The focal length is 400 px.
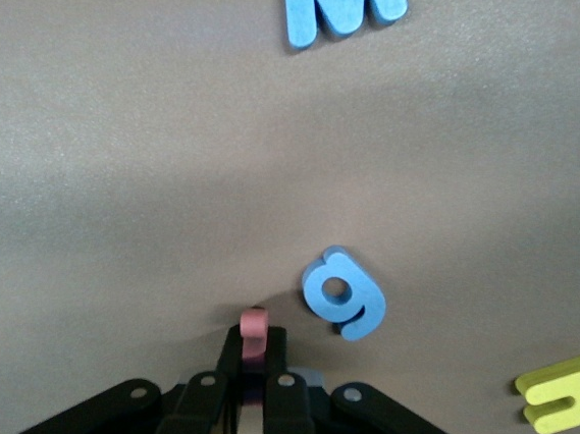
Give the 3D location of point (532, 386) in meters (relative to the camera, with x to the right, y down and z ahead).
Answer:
(0.094, 0.066, 0.154)

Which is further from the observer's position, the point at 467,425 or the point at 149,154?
the point at 467,425

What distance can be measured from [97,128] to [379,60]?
102mm

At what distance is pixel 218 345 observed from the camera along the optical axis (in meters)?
0.157

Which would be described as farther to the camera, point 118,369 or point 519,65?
point 118,369

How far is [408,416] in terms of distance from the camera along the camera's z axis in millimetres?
102

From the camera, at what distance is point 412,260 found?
14.9 cm

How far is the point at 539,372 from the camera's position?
15.8cm

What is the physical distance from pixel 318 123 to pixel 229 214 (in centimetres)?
4.6

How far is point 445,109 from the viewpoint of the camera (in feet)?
0.451

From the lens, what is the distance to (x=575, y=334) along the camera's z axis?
15.6cm

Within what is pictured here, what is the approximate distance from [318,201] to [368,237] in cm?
2.3

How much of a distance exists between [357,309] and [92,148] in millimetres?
112

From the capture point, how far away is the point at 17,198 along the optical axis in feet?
0.472

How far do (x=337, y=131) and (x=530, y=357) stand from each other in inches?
4.64

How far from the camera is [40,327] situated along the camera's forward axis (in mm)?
155

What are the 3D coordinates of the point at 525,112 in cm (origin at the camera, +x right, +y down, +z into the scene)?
(8.2, -3.6, 13.8)

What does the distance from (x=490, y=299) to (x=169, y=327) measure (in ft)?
0.411

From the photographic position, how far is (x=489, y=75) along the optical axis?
0.443ft

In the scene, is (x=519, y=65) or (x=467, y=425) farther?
(x=467, y=425)

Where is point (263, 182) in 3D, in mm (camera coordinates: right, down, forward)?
(-10, -12, 143)
